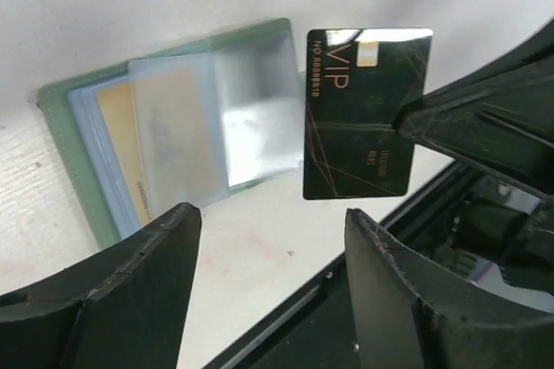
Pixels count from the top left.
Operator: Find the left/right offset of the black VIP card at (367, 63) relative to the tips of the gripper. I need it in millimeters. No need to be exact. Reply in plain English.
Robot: It comes to 40 millimeters right.
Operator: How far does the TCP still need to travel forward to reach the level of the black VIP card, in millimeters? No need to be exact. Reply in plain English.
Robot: About 78 millimeters, forward only.
